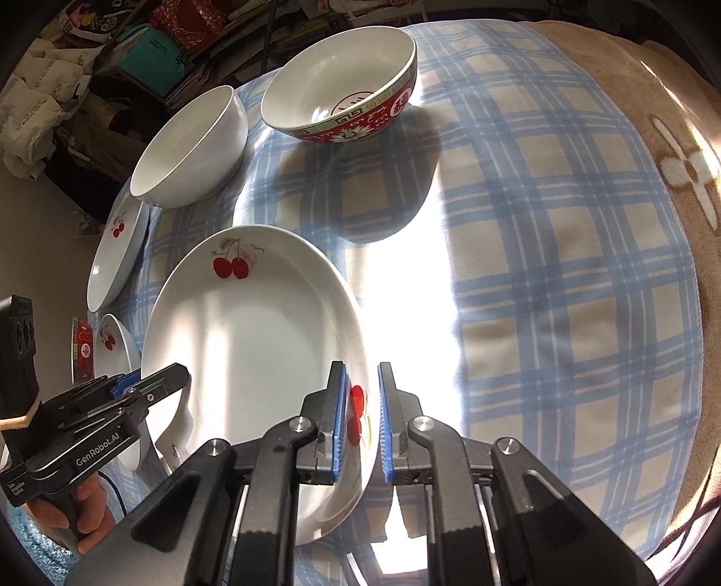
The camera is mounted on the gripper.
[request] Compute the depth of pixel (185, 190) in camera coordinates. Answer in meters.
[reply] 0.183 m
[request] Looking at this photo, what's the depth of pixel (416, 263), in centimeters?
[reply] 14.3 cm
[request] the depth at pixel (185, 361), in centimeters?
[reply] 17.2 cm
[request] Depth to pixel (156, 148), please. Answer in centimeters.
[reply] 21.0 cm
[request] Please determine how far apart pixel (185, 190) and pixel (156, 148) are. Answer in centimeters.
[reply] 11.4 cm
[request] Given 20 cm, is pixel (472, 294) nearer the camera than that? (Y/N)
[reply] Y
